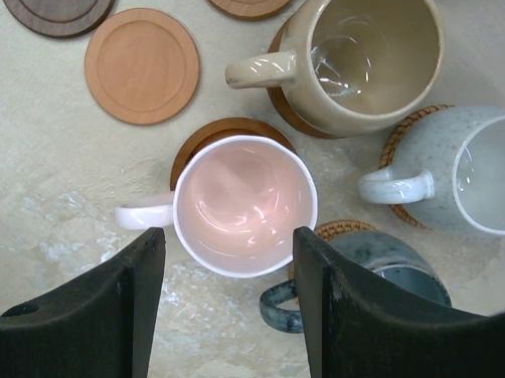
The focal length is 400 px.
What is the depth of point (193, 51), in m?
0.311
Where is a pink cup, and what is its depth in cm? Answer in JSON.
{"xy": [237, 204], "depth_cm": 32.5}
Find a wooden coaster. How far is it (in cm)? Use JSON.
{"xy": [141, 60], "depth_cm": 31.1}
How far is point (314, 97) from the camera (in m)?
0.240
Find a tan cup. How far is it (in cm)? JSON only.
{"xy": [356, 63], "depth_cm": 30.8}
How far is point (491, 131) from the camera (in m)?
0.273
